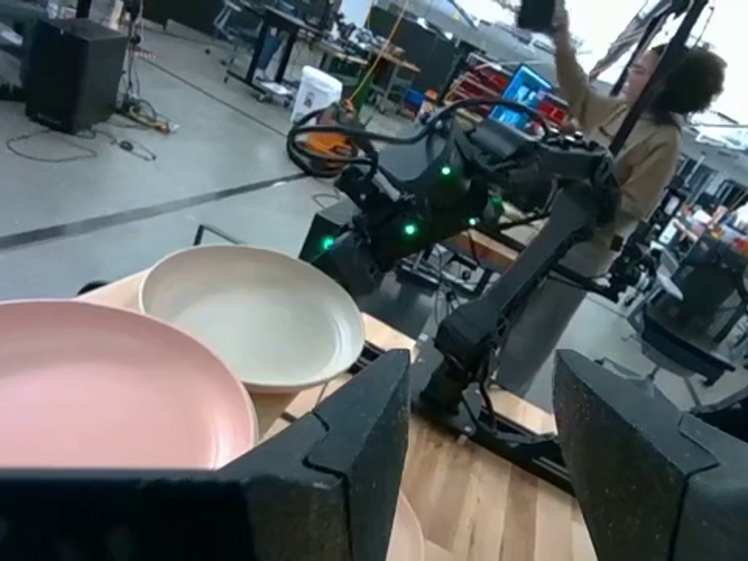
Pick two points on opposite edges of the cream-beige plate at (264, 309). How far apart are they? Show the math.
Real span ≈ 19.1 cm
Edges: (178, 252), (340, 371)
Span in pixels = √((340 - 178)² + (371 - 252)²) = 201 px
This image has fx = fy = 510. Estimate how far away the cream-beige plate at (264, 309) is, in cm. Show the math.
Distance = focal length × real span / span in pixels = 510 × 19.1 / 201 = 48.5 cm
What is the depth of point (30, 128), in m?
2.854
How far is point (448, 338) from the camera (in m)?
0.701
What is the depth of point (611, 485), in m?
0.077
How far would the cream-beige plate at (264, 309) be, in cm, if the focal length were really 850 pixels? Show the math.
Distance = focal length × real span / span in pixels = 850 × 19.1 / 201 = 80.8 cm
